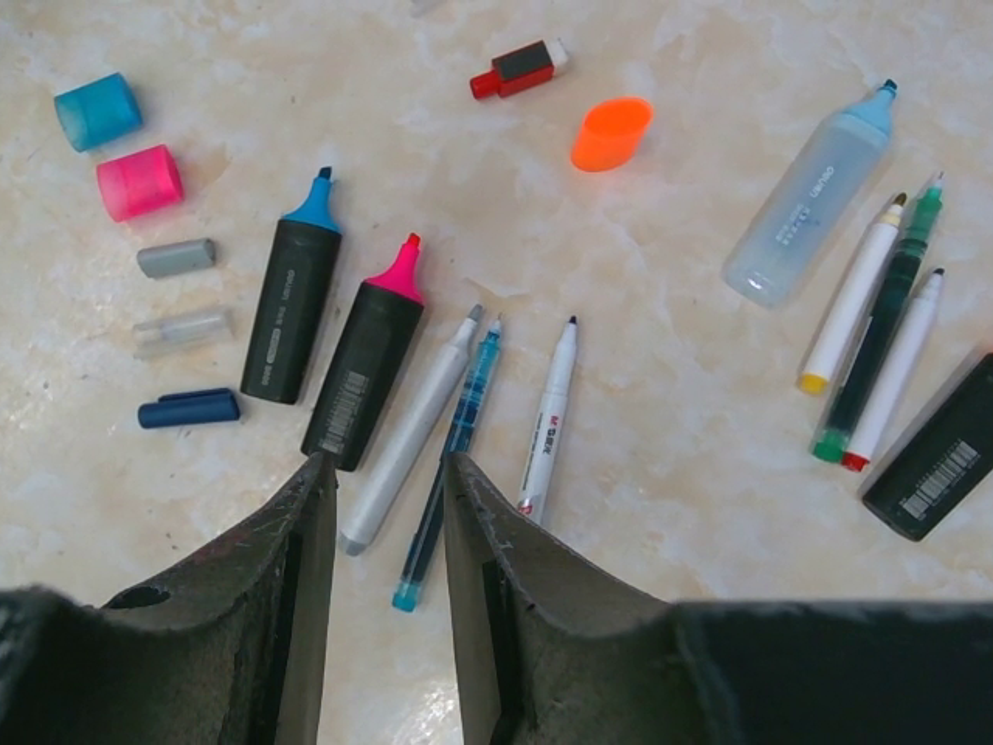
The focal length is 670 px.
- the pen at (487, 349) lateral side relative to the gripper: Right.
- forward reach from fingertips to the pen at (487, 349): 102 millimetres.
